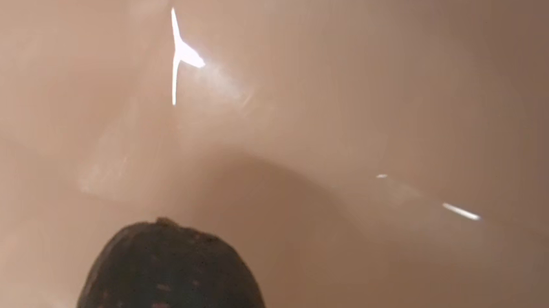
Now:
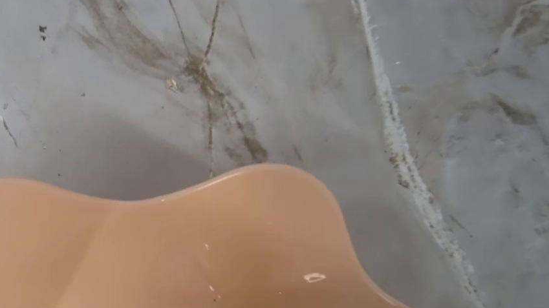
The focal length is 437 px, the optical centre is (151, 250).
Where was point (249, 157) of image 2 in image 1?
out of view
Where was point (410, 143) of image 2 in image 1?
out of view
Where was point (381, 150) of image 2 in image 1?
out of view
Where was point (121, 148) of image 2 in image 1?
out of view
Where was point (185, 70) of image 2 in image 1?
out of view
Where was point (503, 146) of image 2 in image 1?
out of view
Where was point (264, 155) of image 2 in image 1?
out of view
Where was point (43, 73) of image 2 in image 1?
out of view
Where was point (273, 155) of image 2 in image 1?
out of view
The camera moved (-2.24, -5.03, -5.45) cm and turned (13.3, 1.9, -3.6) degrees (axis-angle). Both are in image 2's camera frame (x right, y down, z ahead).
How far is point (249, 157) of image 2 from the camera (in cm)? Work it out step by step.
In image 1: out of view, so can't triangulate
Depth ~ 20.6 cm
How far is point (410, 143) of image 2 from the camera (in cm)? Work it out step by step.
In image 1: out of view, so can't triangulate
Depth ~ 21.4 cm
